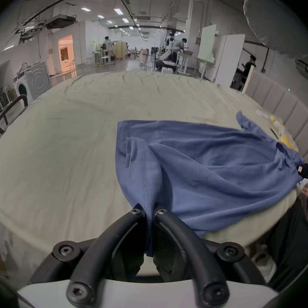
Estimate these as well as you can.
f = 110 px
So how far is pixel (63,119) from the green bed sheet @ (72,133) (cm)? Estimated: 10.8 centimetres.
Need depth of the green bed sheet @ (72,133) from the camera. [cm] I'd say 24.8 centimetres.
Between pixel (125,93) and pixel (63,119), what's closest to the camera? Going with pixel (63,119).
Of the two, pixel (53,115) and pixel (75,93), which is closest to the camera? I'd say pixel (53,115).
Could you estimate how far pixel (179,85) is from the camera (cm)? 58.6 centimetres from the camera.
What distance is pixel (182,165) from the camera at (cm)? Close to 17.5 centimetres.
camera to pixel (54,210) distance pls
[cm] The depth is 13.0 centimetres.
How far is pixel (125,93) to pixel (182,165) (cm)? Roughly 39.6 centimetres.
